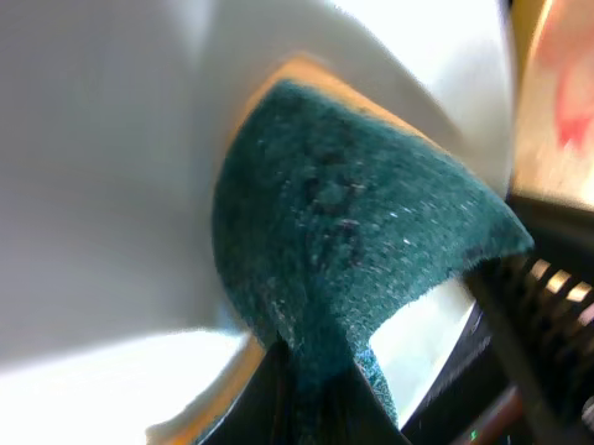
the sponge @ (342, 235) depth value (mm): 94
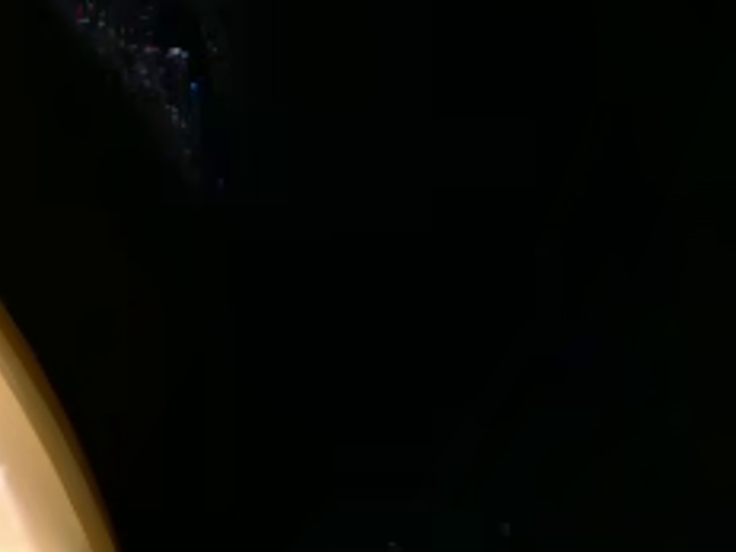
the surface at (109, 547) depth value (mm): 94
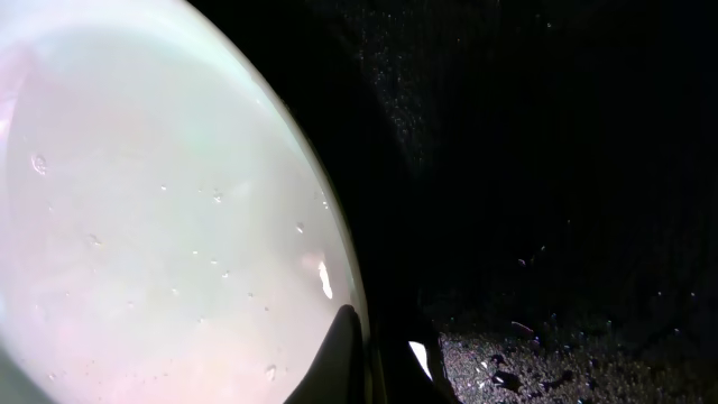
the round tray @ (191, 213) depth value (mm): 109
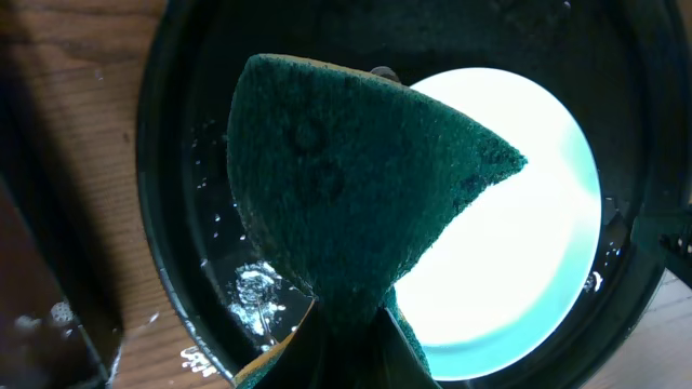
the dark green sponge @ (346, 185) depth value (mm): 74
